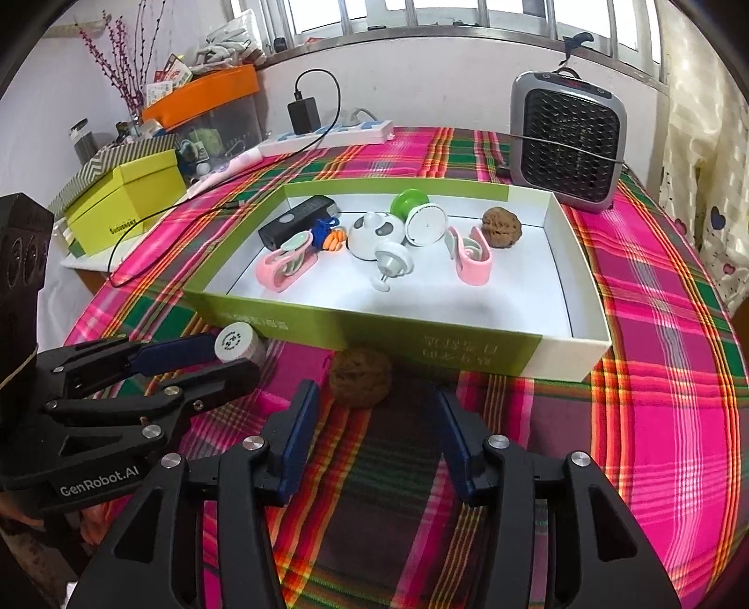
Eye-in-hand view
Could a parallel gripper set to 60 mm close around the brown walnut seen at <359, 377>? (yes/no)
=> yes
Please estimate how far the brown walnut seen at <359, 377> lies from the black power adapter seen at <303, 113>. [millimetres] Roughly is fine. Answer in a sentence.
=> The distance is about 480 mm.
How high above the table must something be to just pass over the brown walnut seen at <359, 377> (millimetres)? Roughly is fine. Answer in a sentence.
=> Its top is 21 mm up.
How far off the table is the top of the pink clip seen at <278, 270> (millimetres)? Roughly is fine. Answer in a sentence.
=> It reaches 24 mm.
